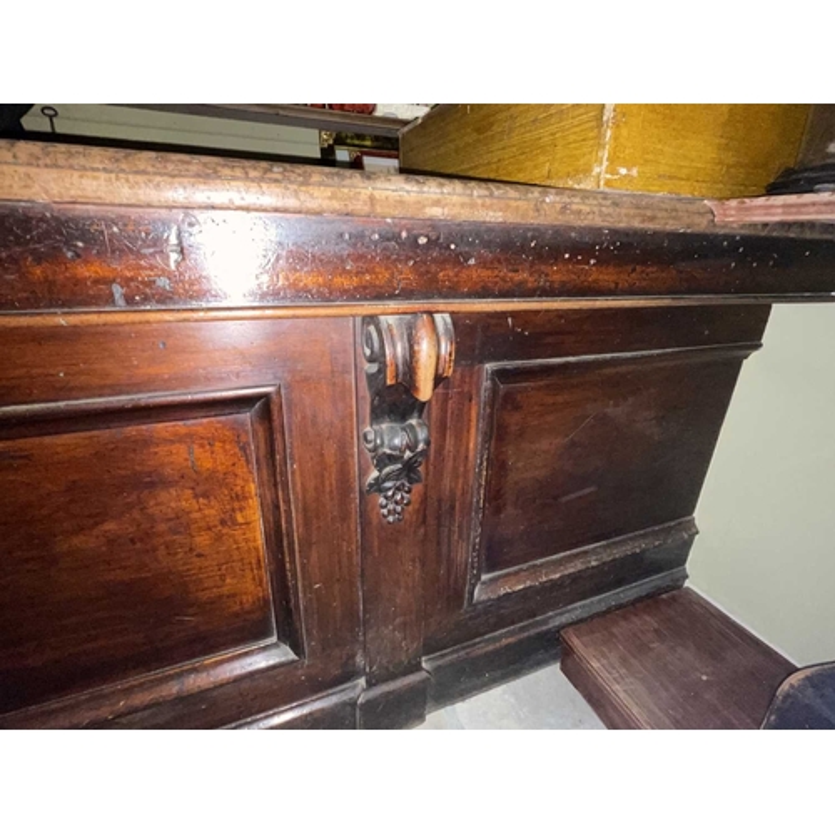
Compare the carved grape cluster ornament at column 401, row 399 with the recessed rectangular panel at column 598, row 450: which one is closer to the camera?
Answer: the carved grape cluster ornament
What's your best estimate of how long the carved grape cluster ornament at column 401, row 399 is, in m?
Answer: 0.288 m
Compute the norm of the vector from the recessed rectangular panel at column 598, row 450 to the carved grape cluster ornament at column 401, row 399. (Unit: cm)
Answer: 44.7 cm
